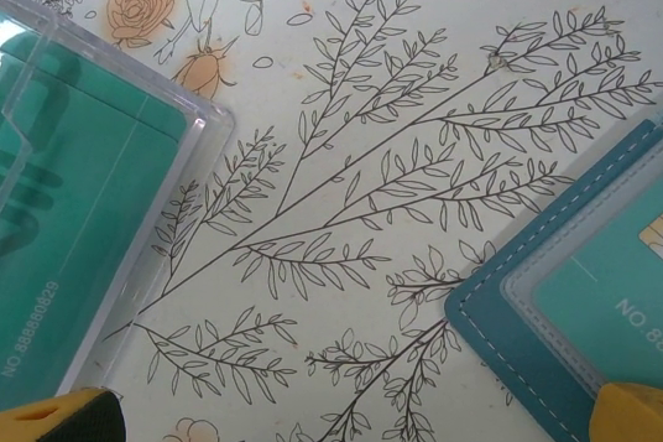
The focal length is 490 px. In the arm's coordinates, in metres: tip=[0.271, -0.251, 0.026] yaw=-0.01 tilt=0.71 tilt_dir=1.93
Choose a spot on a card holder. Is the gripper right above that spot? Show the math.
Card holder: at (619, 286)
Spot straight below the gripper: (382, 398)
Error right in the image ≈ 0.051 m
Error up in the image ≈ 0.023 m
Image right, in the arm's axes = (cos(yaw), sin(yaw)) = (cos(-0.01), sin(-0.01)) = (1.000, -0.010)
Image up, in the arm's axes = (-sin(yaw), cos(yaw)) = (0.010, 1.000)
Move = error right × image right + error up × image up = 0.051 × (1.000, -0.010) + 0.023 × (0.010, 1.000) = (0.051, 0.022) m
New position = tip + move = (0.271, -0.251) + (0.051, 0.022) = (0.322, -0.229) m
Distance to move = √(0.051² + 0.022²) = 0.056 m
Lined up (within 0.02 m)? 0.056 ≥ 0.02, so no
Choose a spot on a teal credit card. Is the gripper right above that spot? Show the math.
Teal credit card: at (650, 299)
Spot straight below the gripper: (382, 398)
Error right in the image ≈ 0.056 m
Error up in the image ≈ 0.020 m
Image right, in the arm's axes = (cos(yaw), sin(yaw)) = (cos(-0.01), sin(-0.01)) = (1.000, -0.010)
Image up, in the arm's axes = (-sin(yaw), cos(yaw)) = (0.010, 1.000)
Move = error right × image right + error up × image up = 0.056 × (1.000, -0.010) + 0.020 × (0.010, 1.000) = (0.056, 0.019) m
New position = tip + move = (0.271, -0.251) + (0.056, 0.019) = (0.327, -0.232) m
Distance to move = √(0.056² + 0.019²) = 0.059 m
Lined up (within 0.02 m)? 0.059 ≥ 0.02, so no
